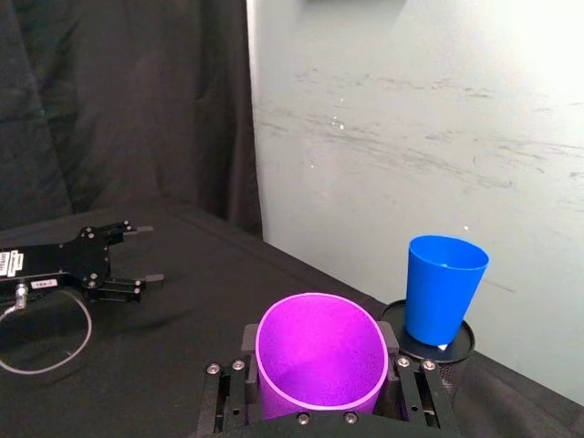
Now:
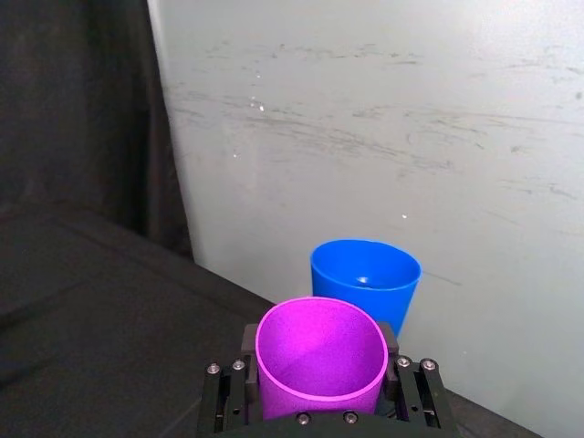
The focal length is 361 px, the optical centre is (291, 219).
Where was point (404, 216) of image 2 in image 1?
[466, 228]
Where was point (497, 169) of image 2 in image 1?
[556, 191]
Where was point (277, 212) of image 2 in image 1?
[347, 217]
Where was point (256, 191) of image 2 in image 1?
[329, 198]
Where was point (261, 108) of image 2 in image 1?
[341, 126]
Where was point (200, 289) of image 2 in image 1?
[294, 272]
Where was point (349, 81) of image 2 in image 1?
[424, 109]
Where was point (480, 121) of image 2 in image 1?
[542, 149]
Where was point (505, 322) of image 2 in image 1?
[556, 329]
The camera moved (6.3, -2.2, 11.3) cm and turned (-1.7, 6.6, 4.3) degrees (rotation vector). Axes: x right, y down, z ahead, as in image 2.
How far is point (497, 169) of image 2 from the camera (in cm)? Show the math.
In image 1: (556, 191)
Lens distortion: small
With the camera's turn undone = (556, 191) rotated by (1.7, -6.6, -4.3) degrees = (495, 166)
Disparity in y = 166 - 169 = -3 px, too small to triangulate
Depth by eye ≈ 48.4 cm
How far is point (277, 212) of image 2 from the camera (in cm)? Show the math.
In image 1: (347, 217)
Lens distortion: small
With the camera's turn undone = (347, 217) rotated by (1.7, -6.6, -4.3) degrees = (304, 204)
Disparity in x = 304 - 277 = 27 px
Pixels from centre = 304 - 291 = 13 px
Depth = (focal length × move right - pixels from centre × move ahead) / disparity = (361 × 6.3 - 13 × 11.3) / 27 = (2274.3 - 146.9) / 27 = 2127.4 / 27 = 78.8 cm
